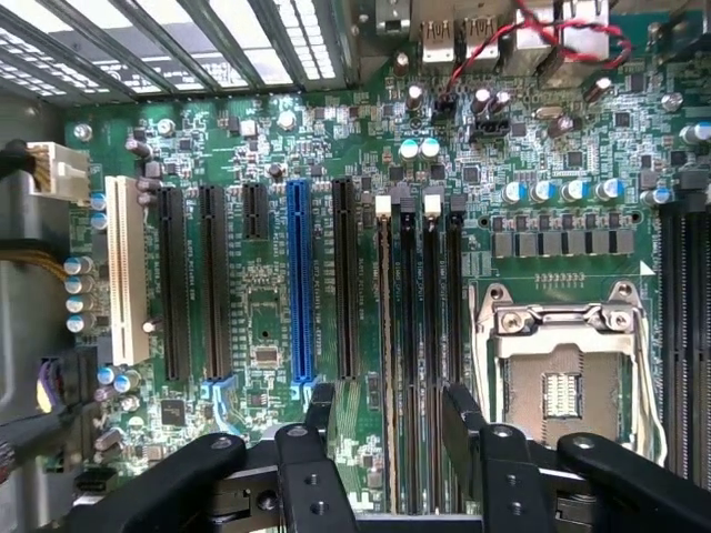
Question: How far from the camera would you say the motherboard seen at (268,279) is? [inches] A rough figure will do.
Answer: 8in

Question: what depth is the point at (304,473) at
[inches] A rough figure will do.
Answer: 3in

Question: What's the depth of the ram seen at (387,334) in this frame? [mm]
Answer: 199mm

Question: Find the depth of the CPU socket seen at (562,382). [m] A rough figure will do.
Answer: 0.19m

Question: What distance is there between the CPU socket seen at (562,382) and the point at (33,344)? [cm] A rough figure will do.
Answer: 24cm

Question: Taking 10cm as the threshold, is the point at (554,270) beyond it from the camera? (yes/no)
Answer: yes

